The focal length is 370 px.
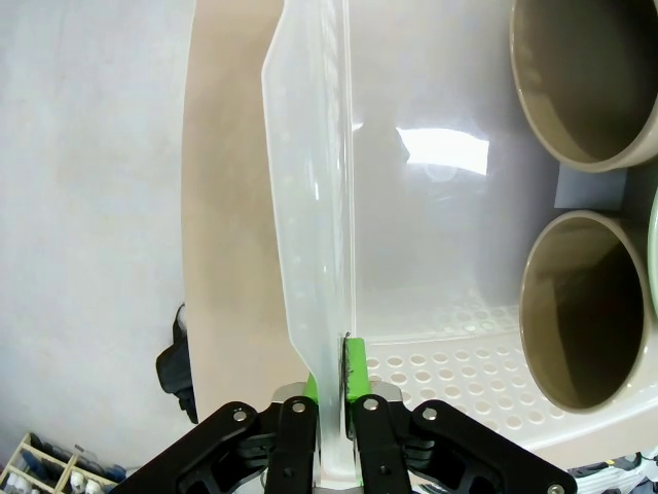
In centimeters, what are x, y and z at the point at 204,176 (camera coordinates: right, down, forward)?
(-5.9, -3.6, 16.8)

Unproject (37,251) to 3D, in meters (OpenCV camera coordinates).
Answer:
(-1.222, -0.003, 1.228)

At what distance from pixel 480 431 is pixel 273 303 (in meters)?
0.13

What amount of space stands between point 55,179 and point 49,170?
4.3 cm

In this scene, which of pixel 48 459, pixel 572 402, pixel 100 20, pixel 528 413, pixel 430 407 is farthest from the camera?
pixel 48 459

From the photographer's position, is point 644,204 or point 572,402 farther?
point 644,204

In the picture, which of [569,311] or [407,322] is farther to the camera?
[407,322]

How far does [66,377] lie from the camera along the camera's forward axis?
5.131ft

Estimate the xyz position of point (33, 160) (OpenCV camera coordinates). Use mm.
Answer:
(-1113, -348, 1059)

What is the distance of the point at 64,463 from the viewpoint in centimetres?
197.3

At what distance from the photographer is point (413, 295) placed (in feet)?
0.64

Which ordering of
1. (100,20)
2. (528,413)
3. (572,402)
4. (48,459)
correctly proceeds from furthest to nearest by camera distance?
(48,459), (100,20), (528,413), (572,402)

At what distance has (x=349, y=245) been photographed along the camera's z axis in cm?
18.4

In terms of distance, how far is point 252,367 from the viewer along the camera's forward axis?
21.8 centimetres

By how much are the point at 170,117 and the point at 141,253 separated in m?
0.50

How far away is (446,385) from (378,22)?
0.578ft

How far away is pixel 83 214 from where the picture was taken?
1.15 metres

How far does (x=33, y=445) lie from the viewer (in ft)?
6.73

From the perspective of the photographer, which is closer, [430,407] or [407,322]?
[430,407]

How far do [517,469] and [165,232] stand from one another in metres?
1.26

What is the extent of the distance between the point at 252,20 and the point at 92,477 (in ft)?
10.19

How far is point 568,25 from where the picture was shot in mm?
119

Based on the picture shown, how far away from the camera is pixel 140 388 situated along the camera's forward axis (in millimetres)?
1538
